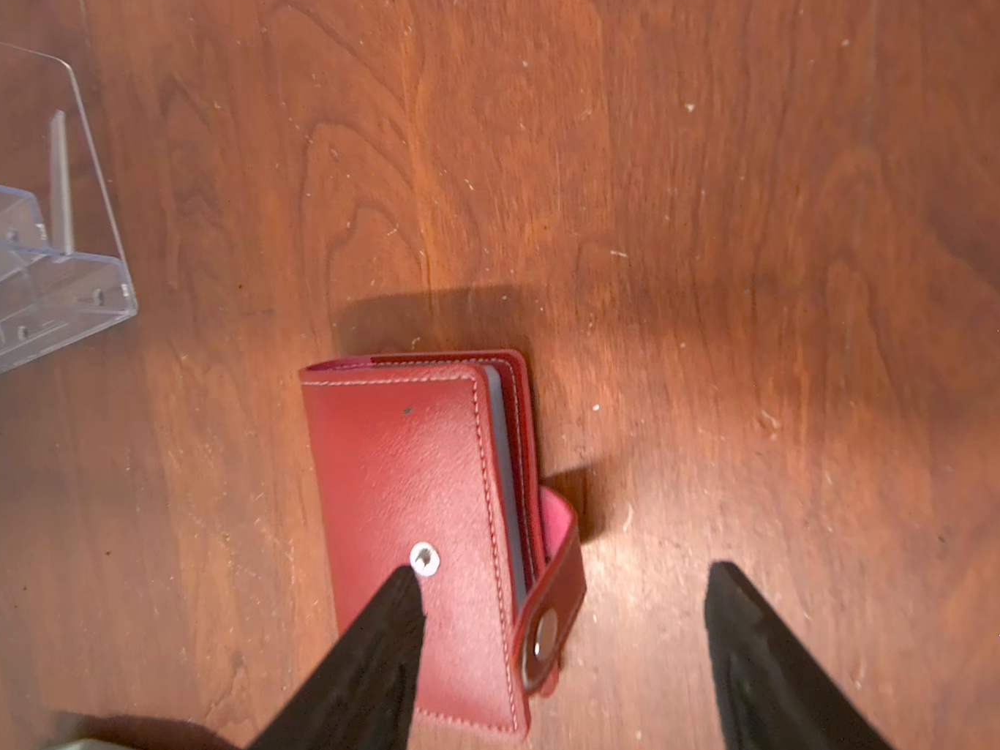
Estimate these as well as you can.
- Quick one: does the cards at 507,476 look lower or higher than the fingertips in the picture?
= higher
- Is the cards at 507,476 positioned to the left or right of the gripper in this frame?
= left
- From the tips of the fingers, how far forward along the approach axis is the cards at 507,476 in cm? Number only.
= 4.2
